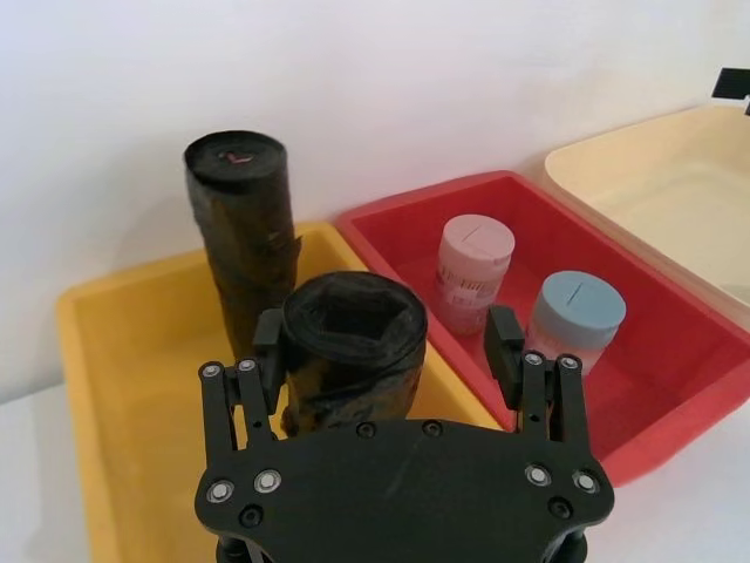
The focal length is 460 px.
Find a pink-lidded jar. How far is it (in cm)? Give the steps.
Location: (477, 245)
Edge pixels: (439, 267), (500, 282)
Size in pixels = sqrt((500 - 439)^2 + (282 - 267)^2) = 63 px
Actual size: about 4.5 cm
Distance = focal length * actual size / size in pixels = 460 * 4.5 / 63 = 32.9 cm
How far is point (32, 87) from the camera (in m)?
0.20
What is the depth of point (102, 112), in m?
0.22
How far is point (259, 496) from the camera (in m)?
0.10
